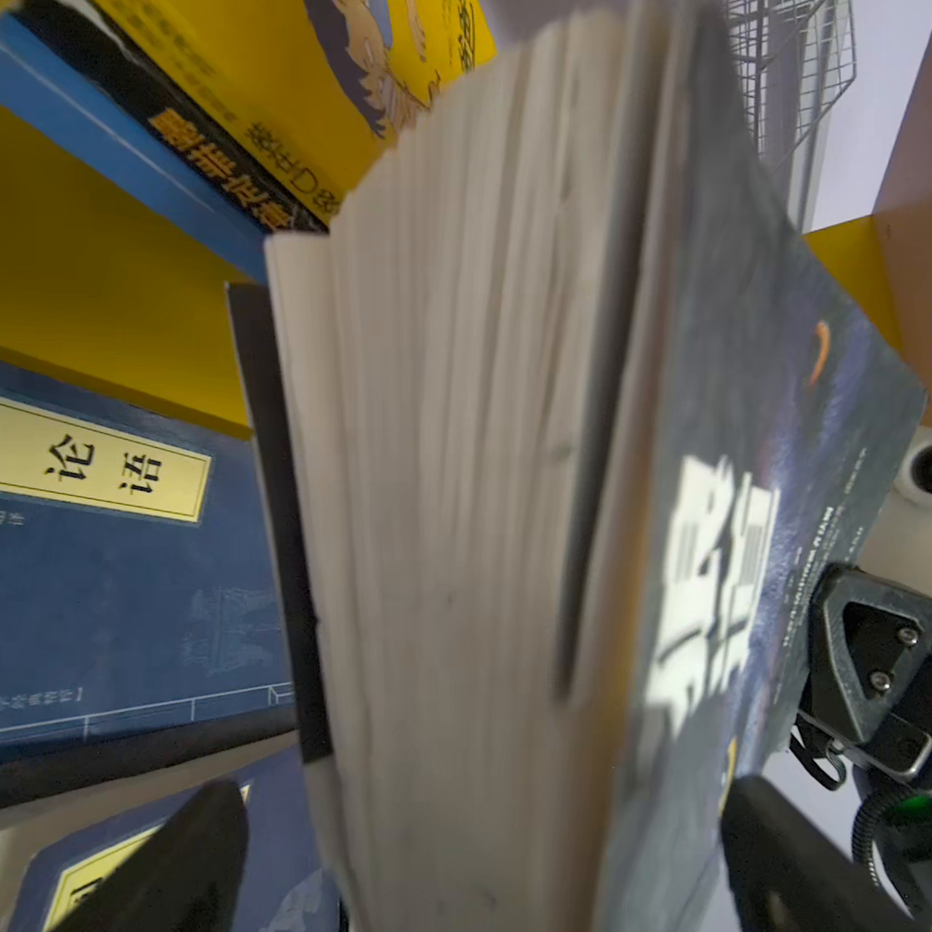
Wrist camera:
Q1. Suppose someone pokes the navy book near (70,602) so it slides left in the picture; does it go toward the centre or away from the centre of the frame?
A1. Away from the centre.

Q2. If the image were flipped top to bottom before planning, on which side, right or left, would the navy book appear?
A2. Left.

